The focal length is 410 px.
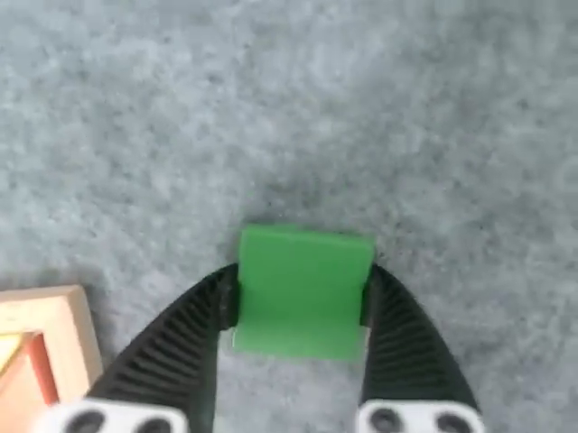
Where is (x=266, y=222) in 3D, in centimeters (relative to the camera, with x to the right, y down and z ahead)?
(-0.8, 0.1, 10.8)

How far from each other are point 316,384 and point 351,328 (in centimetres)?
2.4

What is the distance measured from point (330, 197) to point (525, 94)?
0.176 feet

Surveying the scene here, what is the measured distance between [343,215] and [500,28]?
0.190 ft

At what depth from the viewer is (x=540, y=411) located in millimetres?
123

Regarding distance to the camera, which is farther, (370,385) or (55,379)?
(55,379)

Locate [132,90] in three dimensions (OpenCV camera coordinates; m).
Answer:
(-0.040, -0.031, 0.100)

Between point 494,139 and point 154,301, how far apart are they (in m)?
0.10

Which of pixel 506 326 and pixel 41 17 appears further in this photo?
pixel 506 326

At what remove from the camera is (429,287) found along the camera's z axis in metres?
0.11

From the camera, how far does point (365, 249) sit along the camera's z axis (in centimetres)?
10.2

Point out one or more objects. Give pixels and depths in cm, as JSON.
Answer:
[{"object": "smooth green square", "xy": [302, 302], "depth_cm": 10.7}]

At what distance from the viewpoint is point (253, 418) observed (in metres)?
0.12

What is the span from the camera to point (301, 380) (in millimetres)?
120

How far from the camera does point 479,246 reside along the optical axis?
110 millimetres

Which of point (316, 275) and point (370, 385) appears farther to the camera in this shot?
point (316, 275)

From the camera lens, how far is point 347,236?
105 mm

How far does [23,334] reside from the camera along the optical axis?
0.346ft
